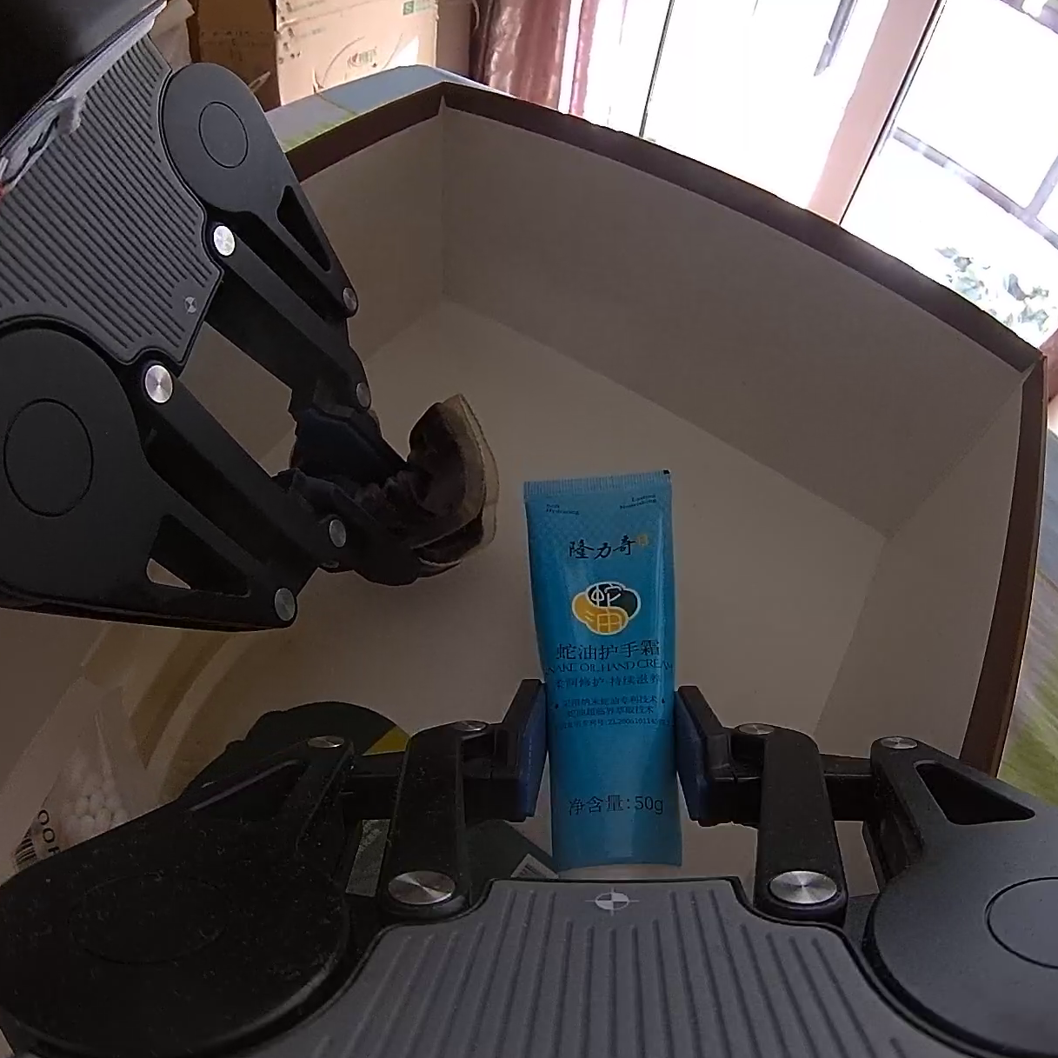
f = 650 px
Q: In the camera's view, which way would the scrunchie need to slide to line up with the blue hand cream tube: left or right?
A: right
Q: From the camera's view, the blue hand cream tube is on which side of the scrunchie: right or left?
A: right
